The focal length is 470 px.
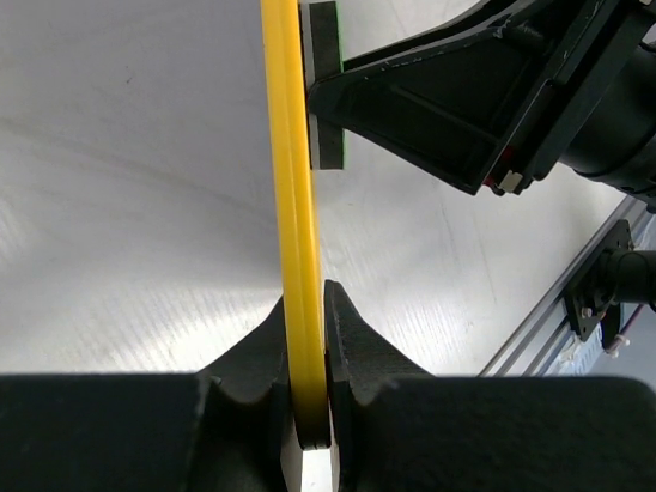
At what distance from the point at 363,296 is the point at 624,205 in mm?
509

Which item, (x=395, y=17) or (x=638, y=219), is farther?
(x=638, y=219)

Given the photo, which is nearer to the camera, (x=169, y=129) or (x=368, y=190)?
(x=169, y=129)

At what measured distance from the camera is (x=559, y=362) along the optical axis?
507 mm

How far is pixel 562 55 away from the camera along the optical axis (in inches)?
6.57

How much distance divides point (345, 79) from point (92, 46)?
115 mm

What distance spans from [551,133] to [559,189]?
364 mm

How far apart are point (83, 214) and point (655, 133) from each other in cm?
24.2

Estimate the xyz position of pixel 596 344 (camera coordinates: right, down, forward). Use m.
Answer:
(0.328, 0.120, 0.574)

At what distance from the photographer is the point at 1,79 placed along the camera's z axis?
185 millimetres

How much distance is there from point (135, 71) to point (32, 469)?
0.733 ft

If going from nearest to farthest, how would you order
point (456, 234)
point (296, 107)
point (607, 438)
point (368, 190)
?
point (607, 438) → point (296, 107) → point (368, 190) → point (456, 234)

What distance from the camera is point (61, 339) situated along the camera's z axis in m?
0.20

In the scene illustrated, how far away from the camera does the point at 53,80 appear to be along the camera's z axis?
7.72 inches

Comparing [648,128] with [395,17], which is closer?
[648,128]

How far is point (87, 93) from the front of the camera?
0.20 m

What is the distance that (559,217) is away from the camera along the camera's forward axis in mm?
508

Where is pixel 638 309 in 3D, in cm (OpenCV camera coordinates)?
(43.2, 8.8, 65.3)

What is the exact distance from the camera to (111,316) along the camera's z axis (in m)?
0.21

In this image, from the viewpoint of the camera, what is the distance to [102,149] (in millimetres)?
209

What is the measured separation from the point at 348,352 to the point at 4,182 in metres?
0.17

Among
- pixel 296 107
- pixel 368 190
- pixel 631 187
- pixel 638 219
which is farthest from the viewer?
pixel 638 219

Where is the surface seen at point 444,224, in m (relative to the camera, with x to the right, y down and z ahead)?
(0.091, -0.017, 0.368)
